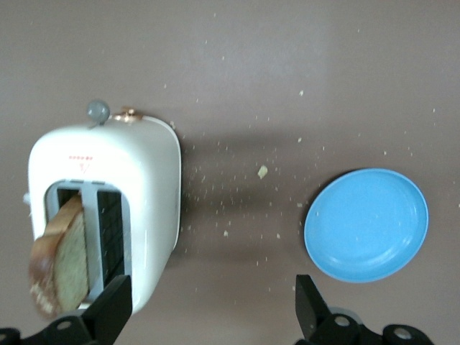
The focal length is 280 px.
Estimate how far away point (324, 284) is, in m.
0.498
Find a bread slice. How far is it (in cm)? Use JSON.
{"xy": [58, 269], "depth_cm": 25.0}
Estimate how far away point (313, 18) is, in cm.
38.3
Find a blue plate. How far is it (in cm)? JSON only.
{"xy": [366, 223], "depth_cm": 46.1}
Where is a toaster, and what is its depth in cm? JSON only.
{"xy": [118, 161], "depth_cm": 27.3}
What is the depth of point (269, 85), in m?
0.407
